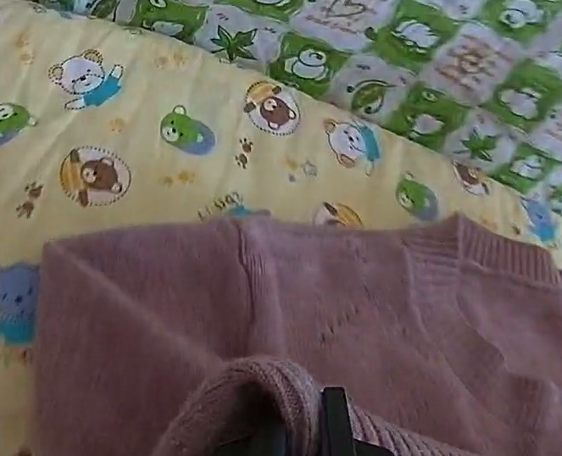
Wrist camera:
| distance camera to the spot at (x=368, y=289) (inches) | 9.6 |
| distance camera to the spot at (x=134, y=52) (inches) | 9.8 |
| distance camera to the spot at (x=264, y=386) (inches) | 4.2 |
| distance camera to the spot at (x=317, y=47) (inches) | 10.4 |
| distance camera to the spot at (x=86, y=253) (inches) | 7.5 |
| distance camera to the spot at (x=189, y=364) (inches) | 7.0 |
